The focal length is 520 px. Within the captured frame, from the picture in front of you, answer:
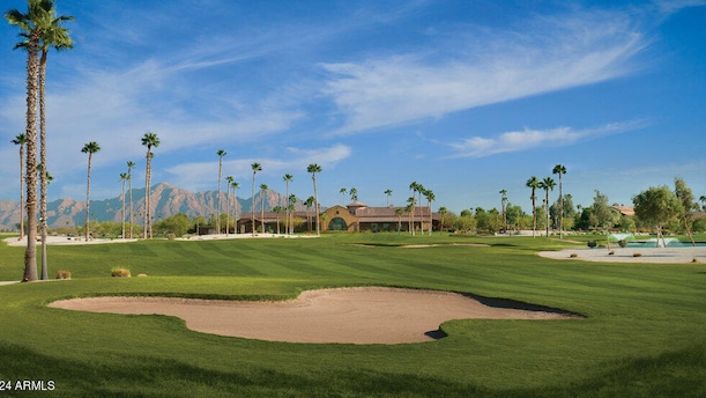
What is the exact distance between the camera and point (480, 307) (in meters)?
22.2

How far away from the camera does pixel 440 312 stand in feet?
68.7

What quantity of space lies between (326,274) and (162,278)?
38.5 ft

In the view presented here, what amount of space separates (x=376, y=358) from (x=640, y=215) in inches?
2832

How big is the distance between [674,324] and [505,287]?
1298 centimetres

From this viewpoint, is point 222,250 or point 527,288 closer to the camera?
point 527,288

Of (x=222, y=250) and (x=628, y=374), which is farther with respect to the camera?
(x=222, y=250)

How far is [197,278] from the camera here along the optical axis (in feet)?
99.4

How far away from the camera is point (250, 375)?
10157mm

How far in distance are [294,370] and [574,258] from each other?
48.8 m

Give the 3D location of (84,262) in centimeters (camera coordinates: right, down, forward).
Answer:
(-2334, 549, 4554)

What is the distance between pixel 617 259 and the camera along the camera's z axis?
50.8 metres

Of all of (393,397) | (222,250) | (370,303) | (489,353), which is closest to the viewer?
(393,397)

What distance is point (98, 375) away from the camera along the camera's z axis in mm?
10077

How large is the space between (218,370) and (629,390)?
7670 mm

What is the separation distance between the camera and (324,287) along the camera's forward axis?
26.1 meters

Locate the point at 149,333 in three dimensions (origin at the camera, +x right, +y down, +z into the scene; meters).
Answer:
(-5.53, 3.66, 14.23)

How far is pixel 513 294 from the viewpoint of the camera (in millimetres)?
24168

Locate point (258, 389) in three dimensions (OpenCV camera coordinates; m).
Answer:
(-1.69, 3.39, 9.35)

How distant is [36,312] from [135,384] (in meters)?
10.4

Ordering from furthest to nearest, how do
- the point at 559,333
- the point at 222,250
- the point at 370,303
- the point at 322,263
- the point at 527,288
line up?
1. the point at 222,250
2. the point at 322,263
3. the point at 527,288
4. the point at 370,303
5. the point at 559,333

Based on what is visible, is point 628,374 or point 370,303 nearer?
point 628,374

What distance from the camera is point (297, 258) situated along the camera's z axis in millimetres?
50601
